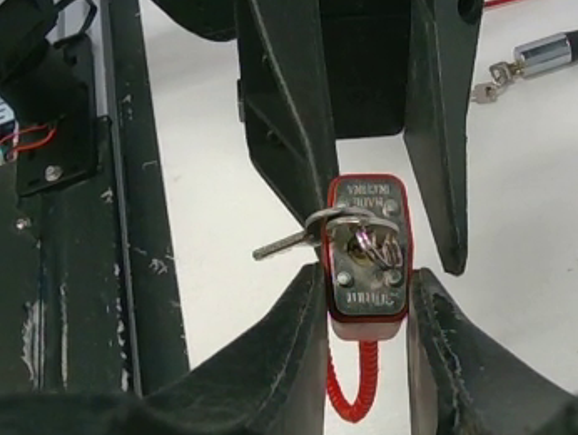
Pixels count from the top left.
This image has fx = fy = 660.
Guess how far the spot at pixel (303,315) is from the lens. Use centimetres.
about 11.3 cm
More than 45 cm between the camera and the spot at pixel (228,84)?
yes
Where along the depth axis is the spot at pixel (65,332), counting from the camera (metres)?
about 0.493 m
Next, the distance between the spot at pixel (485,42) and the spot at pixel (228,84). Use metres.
about 0.230 m
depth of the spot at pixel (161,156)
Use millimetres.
about 570 mm
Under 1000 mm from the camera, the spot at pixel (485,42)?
yes
